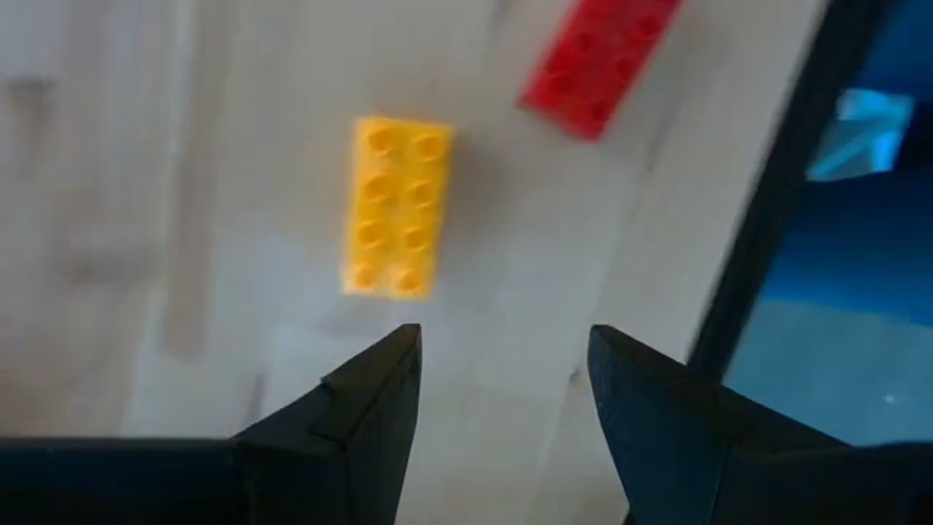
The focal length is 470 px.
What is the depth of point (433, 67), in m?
0.18
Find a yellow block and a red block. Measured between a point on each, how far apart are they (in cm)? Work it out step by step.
Yellow block: pixel (403, 146), depth ≈ 16.1 cm
Red block: pixel (594, 60), depth ≈ 15.8 cm
Difference in the image plane ≈ 7.1 cm
Depth difference = 16.1 - 15.8 = 0.3 cm
Total distance = √(difference in the image plane² + depth difference²) = √(7.1² + 0.3²) = 7.1 cm
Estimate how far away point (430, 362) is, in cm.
21.2
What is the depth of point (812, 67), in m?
0.19
